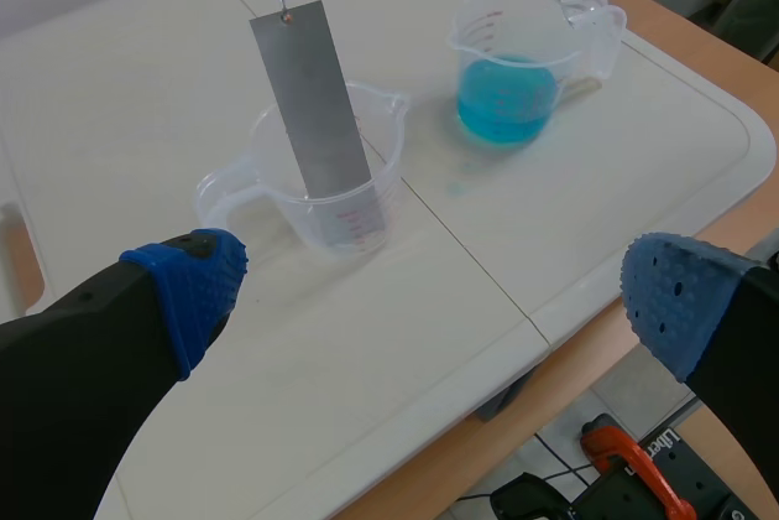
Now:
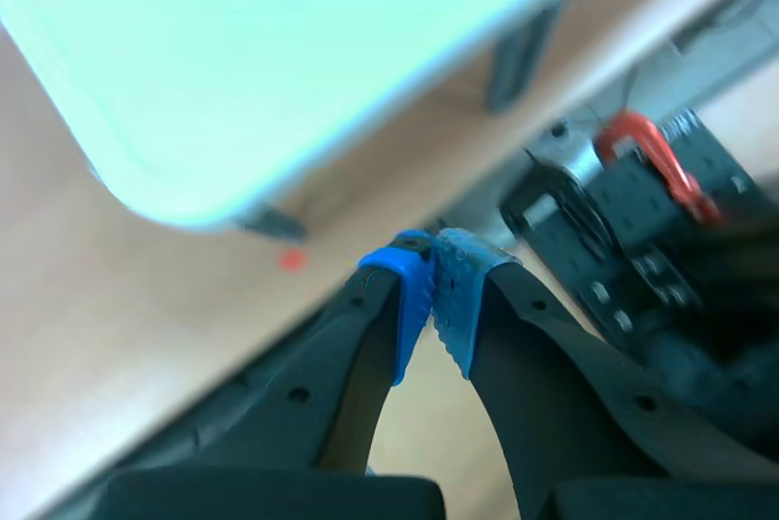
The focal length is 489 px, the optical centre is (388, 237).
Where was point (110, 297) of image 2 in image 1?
out of view
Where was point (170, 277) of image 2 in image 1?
out of view
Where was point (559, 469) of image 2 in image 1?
on the gripper
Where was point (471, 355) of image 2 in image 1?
on the gripper
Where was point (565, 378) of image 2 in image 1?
on the gripper
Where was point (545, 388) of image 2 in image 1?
on the gripper
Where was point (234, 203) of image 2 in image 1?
out of view
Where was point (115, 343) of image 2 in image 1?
out of view
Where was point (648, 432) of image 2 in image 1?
on the gripper
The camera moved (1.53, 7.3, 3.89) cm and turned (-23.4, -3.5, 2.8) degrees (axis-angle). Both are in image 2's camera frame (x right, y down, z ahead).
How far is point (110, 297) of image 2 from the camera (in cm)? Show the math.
Match in image 1: out of view, so can't triangulate
Estimated depth ~ 45.4 cm
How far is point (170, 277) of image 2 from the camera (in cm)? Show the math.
Match in image 1: out of view, so can't triangulate
Estimated depth ~ 45.0 cm
